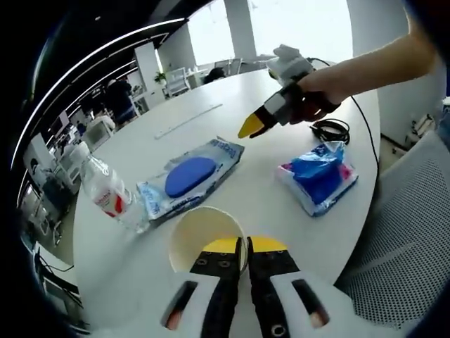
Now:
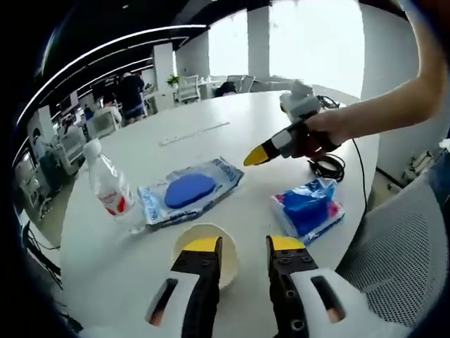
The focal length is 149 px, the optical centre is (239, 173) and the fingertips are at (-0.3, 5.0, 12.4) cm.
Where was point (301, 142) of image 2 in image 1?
[298, 107]
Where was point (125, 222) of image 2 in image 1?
[127, 222]
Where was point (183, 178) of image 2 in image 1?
[182, 165]
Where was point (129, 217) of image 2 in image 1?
[130, 216]
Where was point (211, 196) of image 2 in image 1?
[213, 177]
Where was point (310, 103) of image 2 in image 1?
[300, 65]
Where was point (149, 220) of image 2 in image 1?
[152, 215]
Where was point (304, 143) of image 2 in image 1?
[300, 107]
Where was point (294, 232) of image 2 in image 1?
[309, 201]
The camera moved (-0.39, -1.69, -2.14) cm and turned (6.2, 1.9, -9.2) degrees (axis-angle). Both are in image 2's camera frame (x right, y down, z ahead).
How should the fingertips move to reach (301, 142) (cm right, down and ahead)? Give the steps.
In image 1: (298, 107)
Lens distortion: too large to triangulate
Depth ≈ 24.2 cm
Right of the camera ≈ 11.0 cm
Down from the camera ≈ -5.4 cm
From the fingertips = (right, down, depth) - fingertips = (11.0, -5.4, 24.2) - (-0.3, 5.0, 12.4) = (11.3, -10.4, 11.8) cm
Would the fingertips close on that exact spot? no
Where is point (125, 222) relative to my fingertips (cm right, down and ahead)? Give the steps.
In image 1: (127, 222)
Lens distortion: large, but it has little effect on this depth
Without the rotation = (127, 222) rotated by (-6.2, -1.9, 9.2) degrees = (107, 222)
Shift in x = 107 - 125 = -18 px
Pixels from centre = 107 - 239 = -132 px
Depth = (focal length · move right - pixels from centre · move ahead) / shift = (149 · (-0.39) - (-132) · (-2.14)) / (-18) = (-58.11 - 282.48) / (-18) = -340.59 / (-18) = 18.9 cm
Right of the camera ≈ -19.5 cm
Down from the camera ≈ 8.4 cm
From the fingertips = (right, down, depth) - fingertips = (-19.5, 8.4, 18.9) - (-0.3, 5.0, 12.4) = (-19.2, 3.4, 6.5) cm
Would the fingertips close on that exact spot? no
